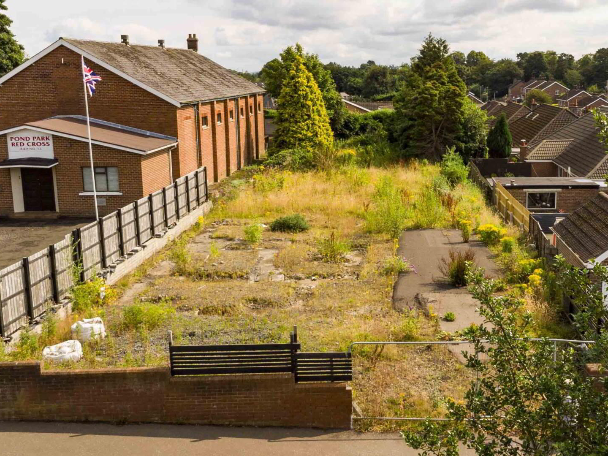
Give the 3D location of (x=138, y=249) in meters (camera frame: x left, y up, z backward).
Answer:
(4.92, -0.63, -20.42)

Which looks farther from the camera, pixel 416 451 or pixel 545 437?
pixel 416 451

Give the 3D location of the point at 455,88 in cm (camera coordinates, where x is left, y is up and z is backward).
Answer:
(-931, 853, -4195)

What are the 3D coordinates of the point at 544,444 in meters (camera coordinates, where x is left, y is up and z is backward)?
(-1.95, -1.75, -5.53)

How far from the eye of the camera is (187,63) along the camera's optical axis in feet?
131

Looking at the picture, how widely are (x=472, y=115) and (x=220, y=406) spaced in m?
35.9

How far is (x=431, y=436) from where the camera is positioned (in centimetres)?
587

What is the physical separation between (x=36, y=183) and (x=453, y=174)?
1965 centimetres

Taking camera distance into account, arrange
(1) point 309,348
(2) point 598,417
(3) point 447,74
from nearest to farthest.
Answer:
(2) point 598,417, (1) point 309,348, (3) point 447,74

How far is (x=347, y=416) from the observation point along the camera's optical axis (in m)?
10.7

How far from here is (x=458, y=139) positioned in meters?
43.2

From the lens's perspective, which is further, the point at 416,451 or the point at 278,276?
the point at 278,276

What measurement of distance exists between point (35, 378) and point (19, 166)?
16616mm

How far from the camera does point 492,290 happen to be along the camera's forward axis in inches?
242

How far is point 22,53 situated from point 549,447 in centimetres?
4775

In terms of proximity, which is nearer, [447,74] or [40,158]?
[40,158]

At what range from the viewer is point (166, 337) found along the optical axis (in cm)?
1415

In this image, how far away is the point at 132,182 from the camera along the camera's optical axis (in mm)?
25769

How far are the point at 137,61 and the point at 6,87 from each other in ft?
19.7

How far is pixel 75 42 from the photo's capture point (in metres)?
29.7

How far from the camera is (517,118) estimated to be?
64.0 metres

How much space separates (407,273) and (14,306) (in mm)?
10396

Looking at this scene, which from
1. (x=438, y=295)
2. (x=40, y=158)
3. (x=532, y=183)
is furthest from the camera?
(x=532, y=183)
